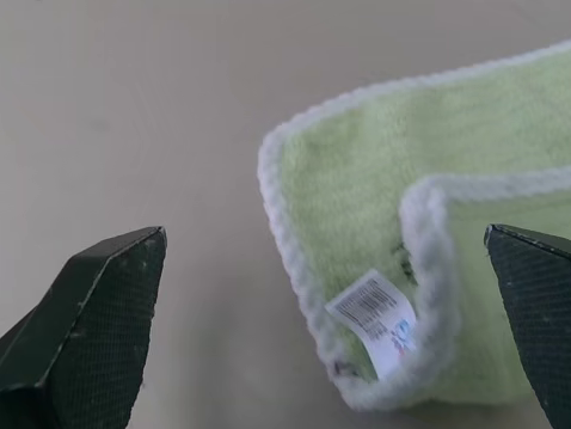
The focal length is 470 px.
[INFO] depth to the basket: not in the image
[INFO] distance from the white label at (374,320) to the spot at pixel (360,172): 50 millimetres
